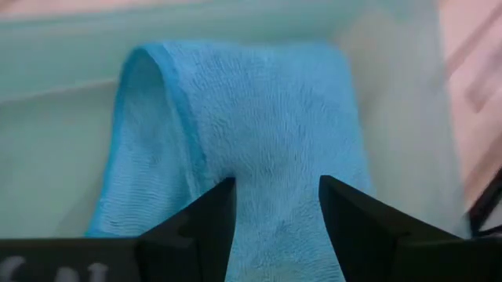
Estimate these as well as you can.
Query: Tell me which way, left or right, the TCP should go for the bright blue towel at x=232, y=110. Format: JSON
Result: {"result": "left"}
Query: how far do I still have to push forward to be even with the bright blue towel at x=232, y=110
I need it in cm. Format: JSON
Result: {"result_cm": 1.1}
